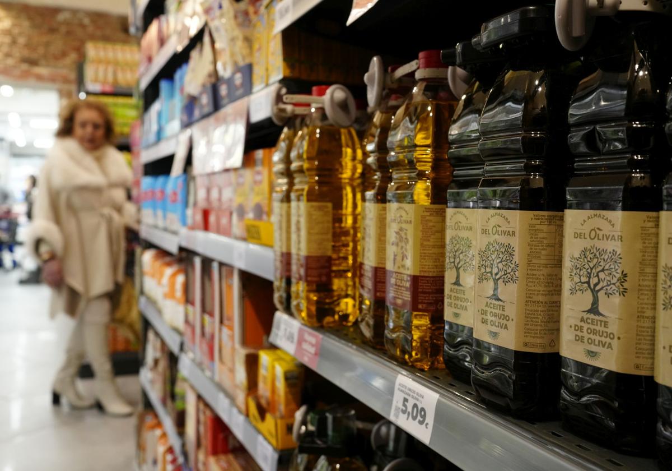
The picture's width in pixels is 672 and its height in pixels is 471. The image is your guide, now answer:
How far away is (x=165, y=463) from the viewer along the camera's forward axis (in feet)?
8.23

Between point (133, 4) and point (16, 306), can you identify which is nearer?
point (133, 4)

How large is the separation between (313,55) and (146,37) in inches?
88.6

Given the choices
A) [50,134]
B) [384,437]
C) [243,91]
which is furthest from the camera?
[50,134]

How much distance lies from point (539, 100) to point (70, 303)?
3991 mm

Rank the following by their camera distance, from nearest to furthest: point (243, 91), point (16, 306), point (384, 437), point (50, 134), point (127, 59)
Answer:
point (384, 437), point (243, 91), point (127, 59), point (16, 306), point (50, 134)

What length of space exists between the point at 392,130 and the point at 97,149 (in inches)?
147

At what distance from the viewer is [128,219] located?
4.27m

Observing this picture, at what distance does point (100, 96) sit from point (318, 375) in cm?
500

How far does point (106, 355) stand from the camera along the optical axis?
13.6 feet

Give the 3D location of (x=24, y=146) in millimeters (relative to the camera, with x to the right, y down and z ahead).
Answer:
(-11395, -3266, 21922)

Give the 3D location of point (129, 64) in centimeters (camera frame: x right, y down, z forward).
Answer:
(-188, -155, 546)

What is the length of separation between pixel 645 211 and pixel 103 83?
18.3 feet

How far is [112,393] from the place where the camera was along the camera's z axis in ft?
13.7

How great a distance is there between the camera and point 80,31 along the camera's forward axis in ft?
26.8

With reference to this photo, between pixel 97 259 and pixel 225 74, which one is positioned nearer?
pixel 225 74

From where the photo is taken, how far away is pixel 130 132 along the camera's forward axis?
5242 mm

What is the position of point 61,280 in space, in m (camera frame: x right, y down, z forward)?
(-1.78, 0.29, 3.90)

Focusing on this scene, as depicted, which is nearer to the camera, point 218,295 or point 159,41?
point 218,295

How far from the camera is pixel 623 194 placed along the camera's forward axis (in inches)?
19.3

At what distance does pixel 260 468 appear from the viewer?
1692 millimetres

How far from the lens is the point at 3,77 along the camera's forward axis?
26.1 feet

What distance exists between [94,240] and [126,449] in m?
1.37
